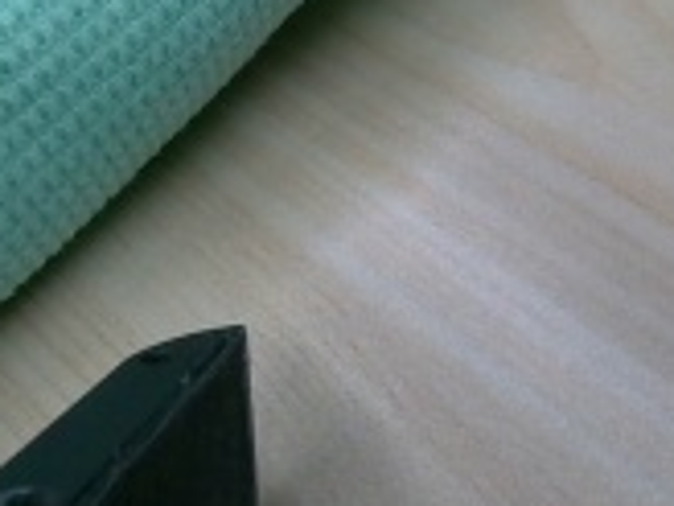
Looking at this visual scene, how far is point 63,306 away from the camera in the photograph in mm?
125

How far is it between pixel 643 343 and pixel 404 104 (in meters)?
0.051

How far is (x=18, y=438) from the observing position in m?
0.116

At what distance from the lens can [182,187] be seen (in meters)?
0.133

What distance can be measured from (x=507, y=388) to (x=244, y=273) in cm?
3.9

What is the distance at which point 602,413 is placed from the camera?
103 mm

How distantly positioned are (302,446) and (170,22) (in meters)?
0.057

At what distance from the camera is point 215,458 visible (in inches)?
3.24

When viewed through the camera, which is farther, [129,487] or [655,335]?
[655,335]

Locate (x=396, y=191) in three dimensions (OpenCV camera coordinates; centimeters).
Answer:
(0.9, -0.9, 12.6)

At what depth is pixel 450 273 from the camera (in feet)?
0.386

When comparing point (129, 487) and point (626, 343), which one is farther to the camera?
point (626, 343)

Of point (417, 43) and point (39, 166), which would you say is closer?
point (39, 166)

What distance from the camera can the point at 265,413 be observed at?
0.366ft

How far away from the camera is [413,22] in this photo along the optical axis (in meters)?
0.144

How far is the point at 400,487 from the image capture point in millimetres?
103

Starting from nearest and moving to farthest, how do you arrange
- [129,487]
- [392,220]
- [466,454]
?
[129,487]
[466,454]
[392,220]

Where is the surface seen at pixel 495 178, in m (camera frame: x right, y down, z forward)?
(0.022, -0.010, 0.125)

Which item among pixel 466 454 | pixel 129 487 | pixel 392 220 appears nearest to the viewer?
pixel 129 487

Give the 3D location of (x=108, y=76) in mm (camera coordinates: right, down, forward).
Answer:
(-28, -22, 121)

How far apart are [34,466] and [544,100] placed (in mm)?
90

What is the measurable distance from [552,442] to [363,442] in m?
0.023

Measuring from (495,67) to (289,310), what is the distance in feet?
0.163
